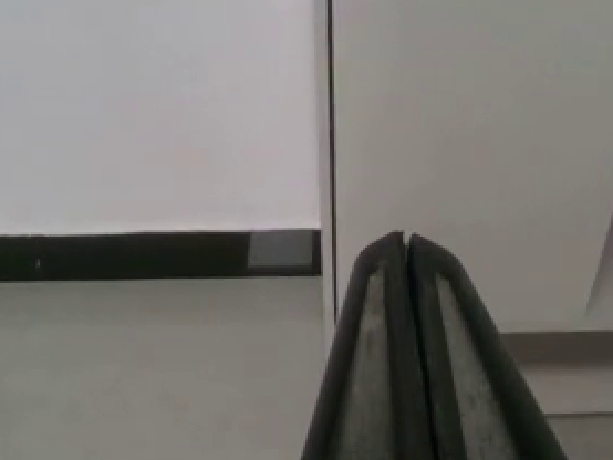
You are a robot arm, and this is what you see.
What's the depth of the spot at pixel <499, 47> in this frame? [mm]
Roughly 498 mm.
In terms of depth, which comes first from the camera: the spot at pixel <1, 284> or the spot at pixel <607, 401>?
The spot at pixel <607, 401> is nearer.
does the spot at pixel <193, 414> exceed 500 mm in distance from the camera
Yes
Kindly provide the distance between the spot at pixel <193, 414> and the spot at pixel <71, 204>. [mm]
Roughly 299 mm in a straight line.
